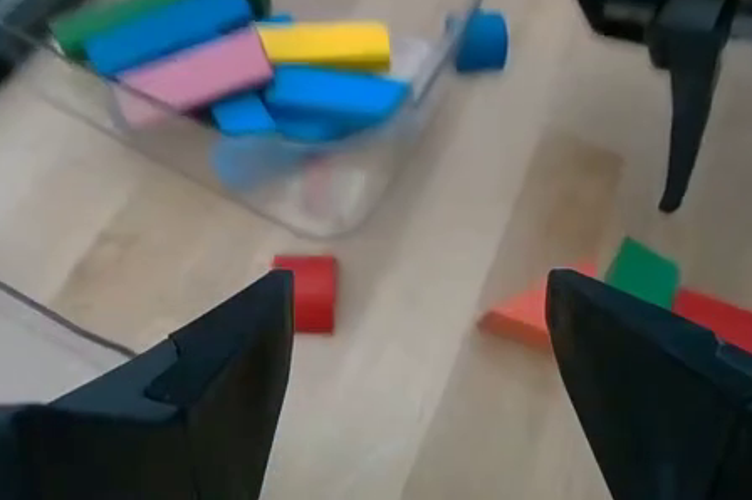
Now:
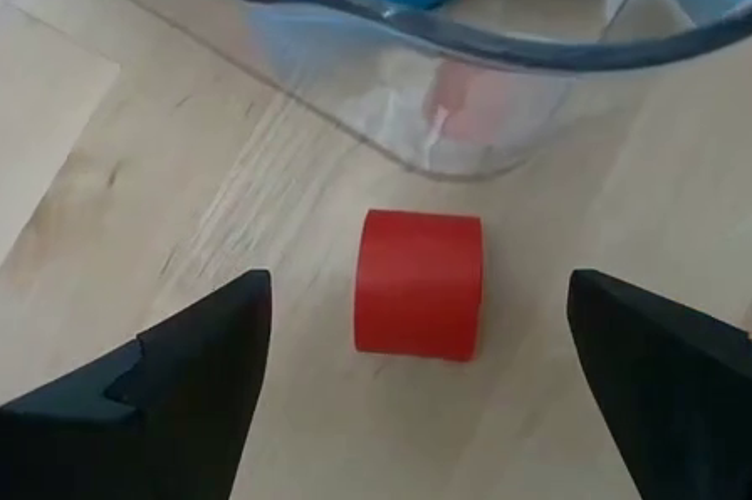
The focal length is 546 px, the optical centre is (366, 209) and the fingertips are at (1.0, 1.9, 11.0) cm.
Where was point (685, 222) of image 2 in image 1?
[443, 255]
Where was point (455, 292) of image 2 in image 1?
[323, 298]
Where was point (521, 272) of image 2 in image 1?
[360, 287]
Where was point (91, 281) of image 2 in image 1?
[113, 305]
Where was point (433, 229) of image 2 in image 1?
[310, 264]
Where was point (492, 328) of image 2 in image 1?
[343, 316]
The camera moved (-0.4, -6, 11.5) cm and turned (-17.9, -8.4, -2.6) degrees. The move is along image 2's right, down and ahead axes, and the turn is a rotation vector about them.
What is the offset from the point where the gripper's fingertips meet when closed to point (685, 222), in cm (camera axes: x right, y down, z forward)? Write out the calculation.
In image 1: (443, 255)
Lens distortion: small
Corrected for the turn = (443, 255) rotated by (17.9, 8.4, 2.6) degrees = (532, 86)
Parallax in x = 532 - 685 = -153 px
Pixels from centre = 532 - 366 = 166 px
Depth = (focal length × move right - pixels from centre × move ahead) / parallax = (546 × (-0.4) - 166 × 11.5) / (-153) = (-218.4 - 1909) / (-153) = -2127.4 / (-153) = 13.9 cm
Right of the camera = (x - centre x) × depth / focal length = (685 - 366) × 13.9 / 546 = 8.1 cm
Down from the camera = (y - centre y) × depth / focal length = (222 - 209) × 13.9 / 546 = 0.3 cm
Offset = (right, down, depth) - fingertips = (8.1, 0.3, 13.9) - (1.0, 1.9, 11.0) = (7.1, -1.6, 2.9) cm
Between the fingers? no
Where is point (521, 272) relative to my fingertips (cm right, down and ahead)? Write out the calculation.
In image 1: (360, 287)
Lens distortion: small
Corrected for the turn = (360, 287) rotated by (17.9, 8.4, 2.6) degrees = (442, 116)
Parallax in y = 116 - 272 = -156 px
Pixels from centre = 116 - 209 = -93 px
Depth = (focal length × move down - pixels from centre × move ahead) / parallax = (546 × (-6) - (-93) × 11.5) / (-156) = (-3276 - (-1069.5)) / (-156) = -2206.5 / (-156) = 14.1 cm
Right of the camera = (x - centre x) × depth / focal length = (521 - 366) × 14.1 / 546 = 4.0 cm
Down from the camera = (y - centre y) × depth / focal length = (272 - 209) × 14.1 / 546 = 1.6 cm
Offset = (right, down, depth) - fingertips = (4.0, 1.6, 14.1) - (1.0, 1.9, 11.0) = (3.0, -0.3, 3.1) cm
Between the fingers? no
